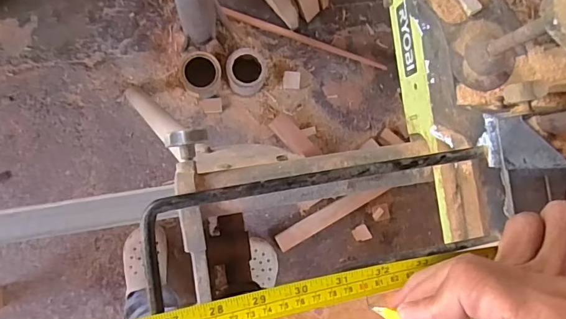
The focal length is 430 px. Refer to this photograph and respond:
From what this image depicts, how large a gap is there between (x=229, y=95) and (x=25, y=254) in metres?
0.662

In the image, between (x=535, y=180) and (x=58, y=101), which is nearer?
(x=535, y=180)

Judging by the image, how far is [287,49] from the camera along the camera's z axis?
1220 mm

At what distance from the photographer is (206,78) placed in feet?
3.473

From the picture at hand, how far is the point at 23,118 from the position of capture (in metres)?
1.096

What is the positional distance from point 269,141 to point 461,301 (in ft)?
3.369

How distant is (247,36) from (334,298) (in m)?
1.048

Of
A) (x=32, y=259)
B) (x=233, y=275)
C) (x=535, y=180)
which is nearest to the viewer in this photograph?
(x=535, y=180)

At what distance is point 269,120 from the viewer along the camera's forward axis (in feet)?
3.943

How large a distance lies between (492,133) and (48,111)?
3.598ft

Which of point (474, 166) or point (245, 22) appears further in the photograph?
point (245, 22)

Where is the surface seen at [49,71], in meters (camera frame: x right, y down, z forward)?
(-0.598, -0.226, 1.100)

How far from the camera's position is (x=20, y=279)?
1099mm

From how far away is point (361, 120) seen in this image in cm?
125.0

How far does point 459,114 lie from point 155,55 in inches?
37.86

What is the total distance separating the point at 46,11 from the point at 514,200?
1168mm

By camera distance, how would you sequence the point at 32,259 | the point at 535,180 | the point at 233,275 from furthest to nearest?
the point at 32,259
the point at 233,275
the point at 535,180

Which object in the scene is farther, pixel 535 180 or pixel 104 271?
pixel 104 271

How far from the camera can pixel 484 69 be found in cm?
27.9

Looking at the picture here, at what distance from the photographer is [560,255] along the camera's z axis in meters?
0.236

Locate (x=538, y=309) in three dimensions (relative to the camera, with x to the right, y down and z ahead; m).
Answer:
(0.107, 0.063, 0.177)

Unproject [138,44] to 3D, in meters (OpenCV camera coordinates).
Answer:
(-0.387, -0.308, 1.148)

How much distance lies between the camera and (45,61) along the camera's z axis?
109.8 centimetres
